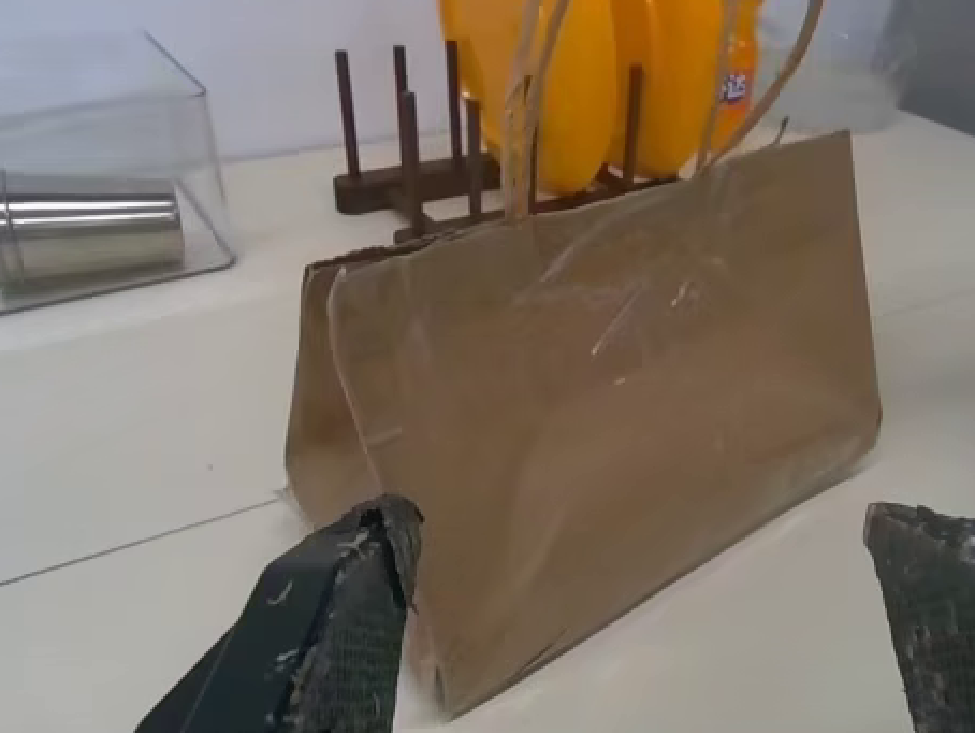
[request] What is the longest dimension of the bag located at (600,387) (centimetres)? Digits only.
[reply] 21.9
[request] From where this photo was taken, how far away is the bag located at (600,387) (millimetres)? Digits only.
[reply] 260
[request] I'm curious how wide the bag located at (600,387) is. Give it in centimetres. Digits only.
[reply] 13.0
